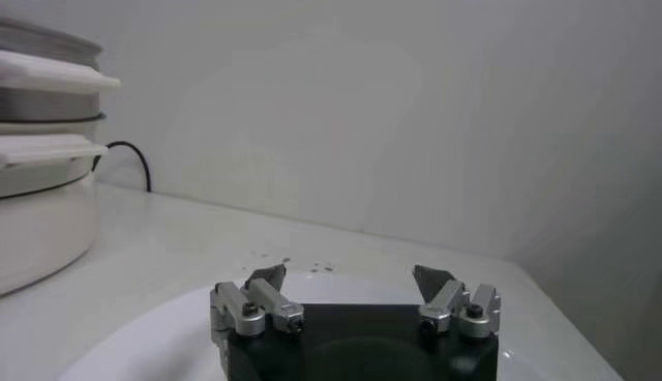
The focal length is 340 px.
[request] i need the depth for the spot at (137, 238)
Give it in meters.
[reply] 0.424 meters
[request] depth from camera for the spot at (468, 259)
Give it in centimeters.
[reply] 51.9 centimeters
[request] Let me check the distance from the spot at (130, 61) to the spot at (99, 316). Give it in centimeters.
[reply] 45.9 centimeters
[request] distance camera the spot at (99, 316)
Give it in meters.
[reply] 0.280 meters
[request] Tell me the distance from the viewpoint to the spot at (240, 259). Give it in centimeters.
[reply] 41.2 centimeters
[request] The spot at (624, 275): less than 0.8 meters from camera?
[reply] yep
